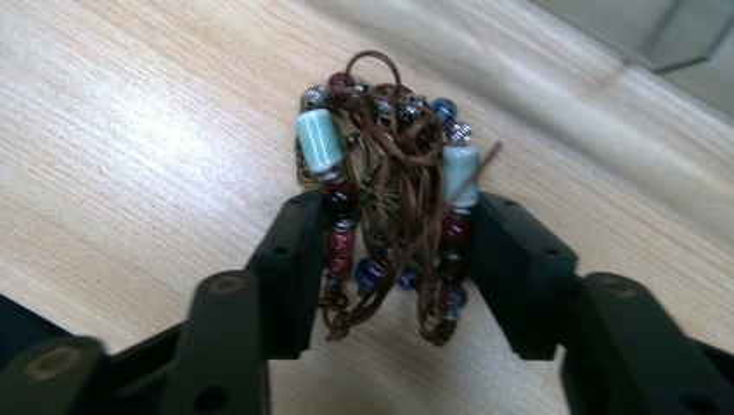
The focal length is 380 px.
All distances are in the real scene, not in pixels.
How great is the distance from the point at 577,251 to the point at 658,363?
6.4cm

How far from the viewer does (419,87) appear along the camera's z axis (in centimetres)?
10.4

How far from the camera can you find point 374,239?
9.2cm

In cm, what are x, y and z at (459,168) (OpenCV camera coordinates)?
(2.1, -0.9, 8.4)

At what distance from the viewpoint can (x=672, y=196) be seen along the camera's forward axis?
0.105 metres

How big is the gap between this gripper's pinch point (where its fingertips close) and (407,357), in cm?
4.0

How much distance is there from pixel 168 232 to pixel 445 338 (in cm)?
8.8

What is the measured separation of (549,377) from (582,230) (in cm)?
4.6

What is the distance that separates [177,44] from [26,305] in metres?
0.097

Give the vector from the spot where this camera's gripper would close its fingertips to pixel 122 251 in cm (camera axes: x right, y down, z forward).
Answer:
(-8.4, 0.7, 0.3)

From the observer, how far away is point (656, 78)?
0.100 meters

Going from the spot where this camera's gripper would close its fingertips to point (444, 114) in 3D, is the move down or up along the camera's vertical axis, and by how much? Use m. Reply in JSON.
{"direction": "up", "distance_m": 0.028}

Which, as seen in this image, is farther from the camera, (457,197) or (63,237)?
(63,237)

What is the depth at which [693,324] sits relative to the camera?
110mm

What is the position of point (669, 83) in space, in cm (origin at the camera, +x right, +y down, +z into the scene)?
(8.1, -3.3, 10.0)

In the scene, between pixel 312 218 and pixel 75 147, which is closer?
pixel 312 218

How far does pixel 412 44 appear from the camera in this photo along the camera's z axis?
0.103 meters

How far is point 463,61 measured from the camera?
0.336 ft

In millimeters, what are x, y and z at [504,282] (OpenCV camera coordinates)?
(28, 15, 76)

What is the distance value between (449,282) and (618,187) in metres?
0.058

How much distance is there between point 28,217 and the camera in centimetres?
11.6

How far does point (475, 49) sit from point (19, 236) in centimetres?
14.8

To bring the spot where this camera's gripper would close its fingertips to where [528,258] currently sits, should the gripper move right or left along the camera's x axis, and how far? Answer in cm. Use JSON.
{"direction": "right", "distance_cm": 2.0}

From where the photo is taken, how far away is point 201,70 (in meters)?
0.106

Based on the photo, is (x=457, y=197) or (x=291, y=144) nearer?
(x=457, y=197)
